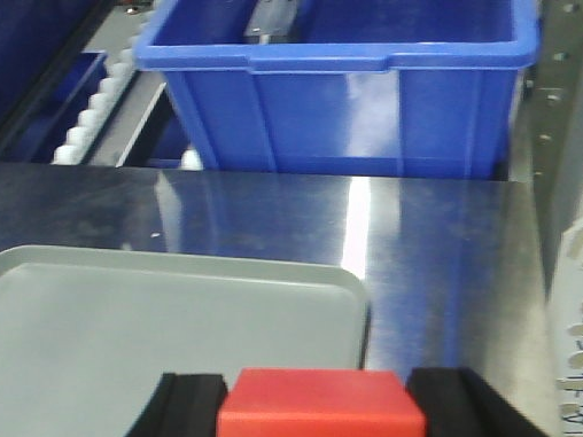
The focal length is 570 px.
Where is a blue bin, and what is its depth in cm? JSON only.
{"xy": [390, 86], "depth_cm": 50.9}
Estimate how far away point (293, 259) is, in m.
0.511
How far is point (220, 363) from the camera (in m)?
0.433
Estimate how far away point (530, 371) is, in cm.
40.1
